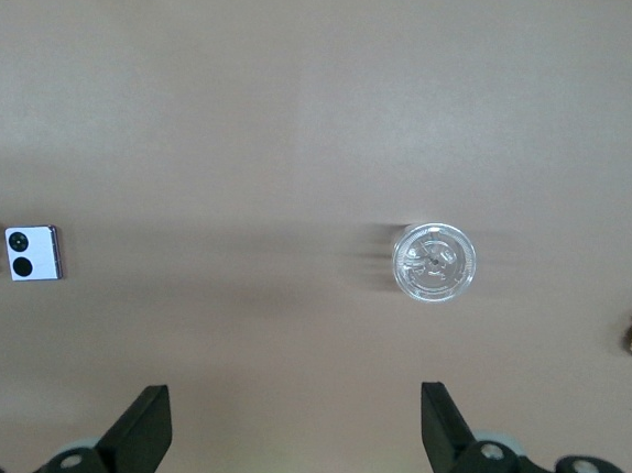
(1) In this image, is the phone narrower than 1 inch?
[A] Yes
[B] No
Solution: B
